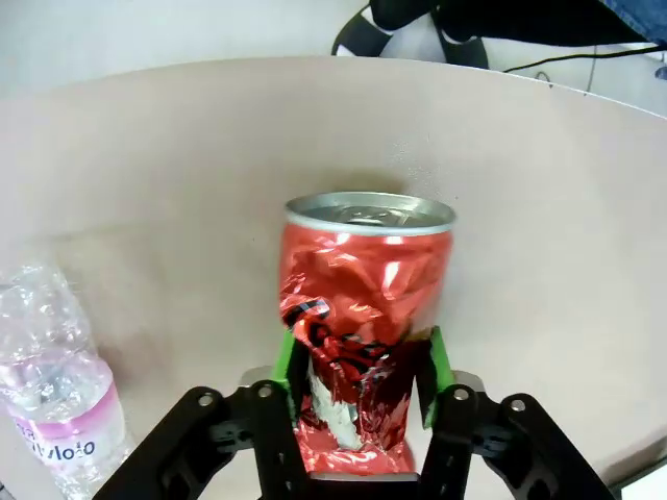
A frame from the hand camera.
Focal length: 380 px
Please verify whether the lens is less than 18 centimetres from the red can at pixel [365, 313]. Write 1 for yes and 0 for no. 1
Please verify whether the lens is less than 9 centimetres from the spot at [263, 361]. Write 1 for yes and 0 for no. 0
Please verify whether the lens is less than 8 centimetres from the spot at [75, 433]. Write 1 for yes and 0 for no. 0
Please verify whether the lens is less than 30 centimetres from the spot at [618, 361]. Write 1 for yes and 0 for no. 1
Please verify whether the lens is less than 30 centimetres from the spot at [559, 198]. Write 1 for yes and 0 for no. 1
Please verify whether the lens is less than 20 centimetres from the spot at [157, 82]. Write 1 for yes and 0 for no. 1
